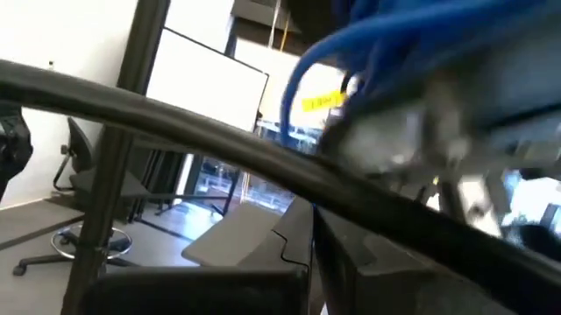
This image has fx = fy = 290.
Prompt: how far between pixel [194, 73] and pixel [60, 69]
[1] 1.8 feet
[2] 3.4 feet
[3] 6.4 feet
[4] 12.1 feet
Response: 2

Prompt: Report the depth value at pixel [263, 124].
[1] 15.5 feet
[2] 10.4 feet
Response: 2

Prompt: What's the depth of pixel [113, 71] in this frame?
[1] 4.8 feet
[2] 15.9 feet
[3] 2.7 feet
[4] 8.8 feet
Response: 4

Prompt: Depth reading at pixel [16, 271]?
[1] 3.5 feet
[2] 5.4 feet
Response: 2

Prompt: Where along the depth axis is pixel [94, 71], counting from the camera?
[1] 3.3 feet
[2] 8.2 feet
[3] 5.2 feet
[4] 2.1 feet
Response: 2

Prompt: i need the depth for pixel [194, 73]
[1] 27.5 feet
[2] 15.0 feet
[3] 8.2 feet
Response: 3

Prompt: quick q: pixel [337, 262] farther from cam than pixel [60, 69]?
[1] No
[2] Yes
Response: 1

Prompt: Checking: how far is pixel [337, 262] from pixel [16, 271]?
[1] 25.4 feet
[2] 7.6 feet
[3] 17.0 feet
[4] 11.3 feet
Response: 2

